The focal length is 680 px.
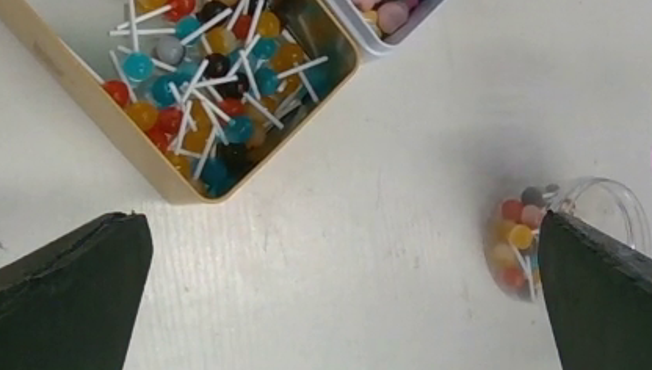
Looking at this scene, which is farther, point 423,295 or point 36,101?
point 423,295

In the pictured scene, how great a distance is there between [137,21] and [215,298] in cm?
14.4

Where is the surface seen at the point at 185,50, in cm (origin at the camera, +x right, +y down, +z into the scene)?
(-6.9, -6.7, 33.7)

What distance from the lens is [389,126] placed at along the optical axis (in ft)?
1.33

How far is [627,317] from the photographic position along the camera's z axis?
0.10 metres

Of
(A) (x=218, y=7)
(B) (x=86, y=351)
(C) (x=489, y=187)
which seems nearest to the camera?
(B) (x=86, y=351)

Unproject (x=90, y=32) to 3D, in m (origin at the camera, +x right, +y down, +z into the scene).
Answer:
(-0.113, -0.073, 0.325)

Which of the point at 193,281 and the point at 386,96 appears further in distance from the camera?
the point at 386,96

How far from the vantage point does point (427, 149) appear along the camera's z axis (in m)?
0.42

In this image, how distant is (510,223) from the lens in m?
0.43

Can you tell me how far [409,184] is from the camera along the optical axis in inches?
16.18

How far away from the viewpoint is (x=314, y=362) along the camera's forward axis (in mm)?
376

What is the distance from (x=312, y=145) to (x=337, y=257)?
0.07 m

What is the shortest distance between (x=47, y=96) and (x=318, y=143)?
14.3cm

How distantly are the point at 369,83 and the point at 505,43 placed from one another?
115mm

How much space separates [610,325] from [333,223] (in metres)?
0.28

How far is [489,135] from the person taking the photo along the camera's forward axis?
44.2 centimetres

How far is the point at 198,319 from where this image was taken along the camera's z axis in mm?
347

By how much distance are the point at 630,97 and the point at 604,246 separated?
0.44 meters

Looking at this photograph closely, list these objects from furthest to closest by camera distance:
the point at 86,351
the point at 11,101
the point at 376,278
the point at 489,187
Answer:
the point at 489,187 > the point at 376,278 > the point at 11,101 > the point at 86,351

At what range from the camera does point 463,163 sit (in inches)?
16.96

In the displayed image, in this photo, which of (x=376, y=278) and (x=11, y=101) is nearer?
(x=11, y=101)

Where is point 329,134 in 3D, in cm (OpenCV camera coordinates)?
(0.3, -2.9, 38.7)
